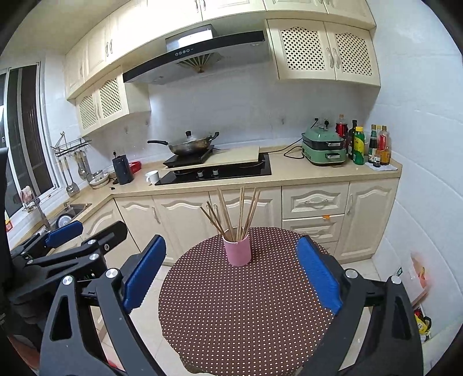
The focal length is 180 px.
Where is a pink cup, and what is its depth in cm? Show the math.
Position in the image: (238, 251)
Edges: (225, 252), (250, 248)
Size in the image = √((250 − 225)² + (252 − 248)²) = 25 px
Real size ≈ 7.6 cm
Distance from the camera = focal length × real size / size in the image = 180 × 7.6 / 25 = 54.7 cm
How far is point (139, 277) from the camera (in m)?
0.076
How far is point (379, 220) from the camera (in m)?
0.875
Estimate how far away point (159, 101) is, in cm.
132.4
